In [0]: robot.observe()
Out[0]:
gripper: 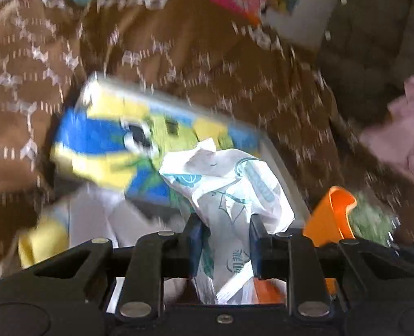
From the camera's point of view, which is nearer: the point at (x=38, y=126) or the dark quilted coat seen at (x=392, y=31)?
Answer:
point at (x=38, y=126)
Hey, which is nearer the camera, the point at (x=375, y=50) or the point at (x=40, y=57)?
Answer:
point at (x=40, y=57)
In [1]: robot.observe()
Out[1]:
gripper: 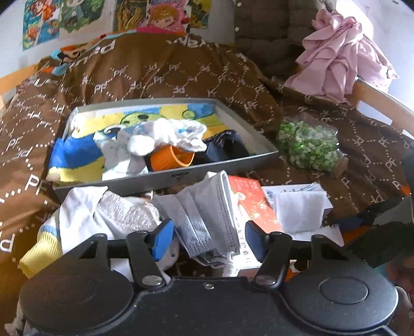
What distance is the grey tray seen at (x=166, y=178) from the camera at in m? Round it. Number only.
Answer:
0.25
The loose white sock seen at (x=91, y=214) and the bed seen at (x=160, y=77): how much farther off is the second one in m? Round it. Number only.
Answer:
0.34
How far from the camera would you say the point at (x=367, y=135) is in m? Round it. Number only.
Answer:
0.36
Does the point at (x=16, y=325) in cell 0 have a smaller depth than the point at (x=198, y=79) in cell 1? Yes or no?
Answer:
yes
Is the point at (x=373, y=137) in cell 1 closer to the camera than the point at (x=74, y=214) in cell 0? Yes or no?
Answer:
no
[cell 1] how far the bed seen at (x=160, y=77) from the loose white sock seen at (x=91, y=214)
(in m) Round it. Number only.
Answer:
0.46
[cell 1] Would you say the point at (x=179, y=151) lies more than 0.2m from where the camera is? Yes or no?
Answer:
yes
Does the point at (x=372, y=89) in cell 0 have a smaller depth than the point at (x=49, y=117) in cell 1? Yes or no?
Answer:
no
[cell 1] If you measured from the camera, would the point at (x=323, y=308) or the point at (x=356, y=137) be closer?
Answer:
point at (x=323, y=308)
